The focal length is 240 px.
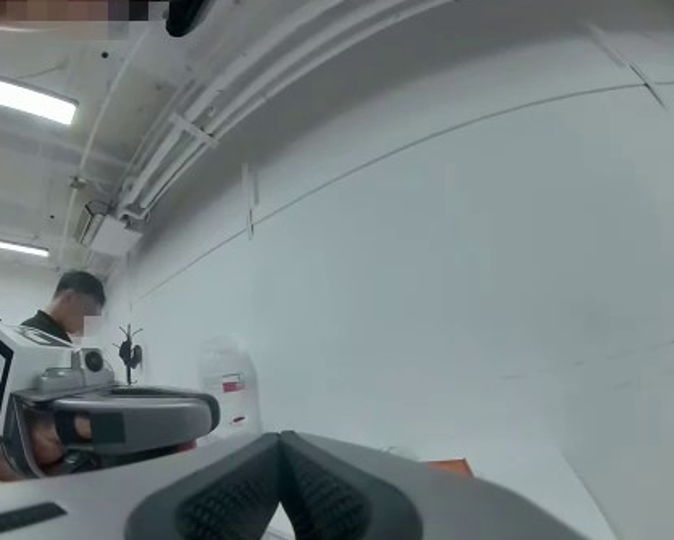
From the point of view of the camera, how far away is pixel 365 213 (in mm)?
1154

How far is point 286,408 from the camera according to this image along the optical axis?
105.2 centimetres

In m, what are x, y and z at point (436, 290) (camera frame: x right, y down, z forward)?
(0.380, 0.072, 0.938)

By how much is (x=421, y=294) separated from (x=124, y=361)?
2.597 meters

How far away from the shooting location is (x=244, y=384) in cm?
112.3

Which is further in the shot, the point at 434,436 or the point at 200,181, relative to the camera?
the point at 200,181

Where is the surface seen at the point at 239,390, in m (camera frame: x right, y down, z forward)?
(-0.487, 0.621, 1.080)

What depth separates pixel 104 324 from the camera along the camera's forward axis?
8.745ft

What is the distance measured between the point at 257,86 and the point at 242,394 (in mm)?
1696

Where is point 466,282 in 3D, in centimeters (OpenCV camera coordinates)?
(48.2, 3.6, 89.7)

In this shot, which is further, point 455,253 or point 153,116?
point 153,116

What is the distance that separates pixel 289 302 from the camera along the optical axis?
3.979 feet

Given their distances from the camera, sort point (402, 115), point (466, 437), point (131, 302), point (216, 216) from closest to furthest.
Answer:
point (466, 437) < point (402, 115) < point (216, 216) < point (131, 302)

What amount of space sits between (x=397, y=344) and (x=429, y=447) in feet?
1.354

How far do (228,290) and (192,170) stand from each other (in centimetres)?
151.8

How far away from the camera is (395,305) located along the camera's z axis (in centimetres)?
98.7

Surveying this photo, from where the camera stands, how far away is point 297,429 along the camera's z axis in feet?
3.263

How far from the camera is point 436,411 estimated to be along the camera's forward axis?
0.804 metres

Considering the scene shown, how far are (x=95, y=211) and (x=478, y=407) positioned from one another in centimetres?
313.9

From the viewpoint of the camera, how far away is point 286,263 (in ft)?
4.213

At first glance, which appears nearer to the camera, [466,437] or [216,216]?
[466,437]

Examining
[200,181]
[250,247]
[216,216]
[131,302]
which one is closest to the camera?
[250,247]

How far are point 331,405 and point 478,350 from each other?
62.8 cm
